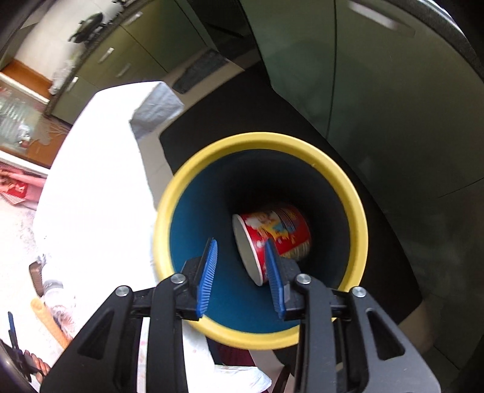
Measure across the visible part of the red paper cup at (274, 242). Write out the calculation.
Real size ≈ 12.1 cm
Endpoints: (239, 252), (310, 234)
Apparent size = √((310 − 239)² + (252 − 234)²) = 73 px
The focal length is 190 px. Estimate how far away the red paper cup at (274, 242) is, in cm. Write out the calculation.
Depth = focal length × real size / apparent size = 190 × 12.1 / 73 = 31.5 cm
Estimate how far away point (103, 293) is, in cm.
16.9
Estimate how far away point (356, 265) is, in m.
0.134
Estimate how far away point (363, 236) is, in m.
0.137
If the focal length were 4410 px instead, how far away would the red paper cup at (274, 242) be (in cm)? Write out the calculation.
Depth = focal length × real size / apparent size = 4410 × 12.1 / 73 = 731.0 cm
